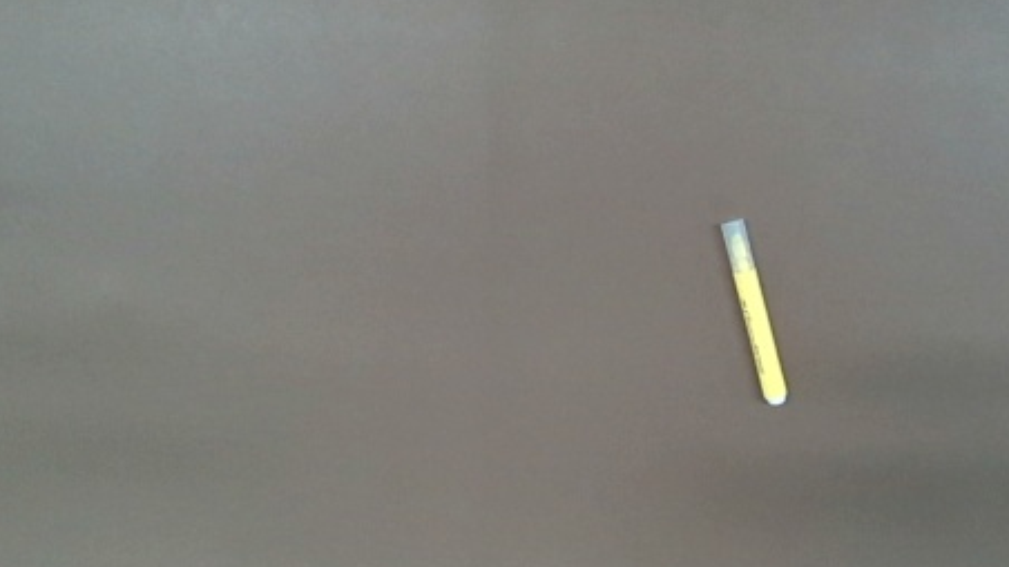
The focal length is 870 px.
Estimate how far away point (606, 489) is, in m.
0.624
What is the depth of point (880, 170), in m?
0.573
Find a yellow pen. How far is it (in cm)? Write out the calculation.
Pixel: (753, 311)
Opposite edges: (730, 220), (778, 405)
Span in the image = sqrt((778 - 730)**2 + (405 - 220)**2) = 191 px
Actual span ~ 13.4 cm
Depth = focal length * actual span / span in the image = 870 * 13.4 / 191 = 61.0 cm
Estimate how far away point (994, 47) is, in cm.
55.4
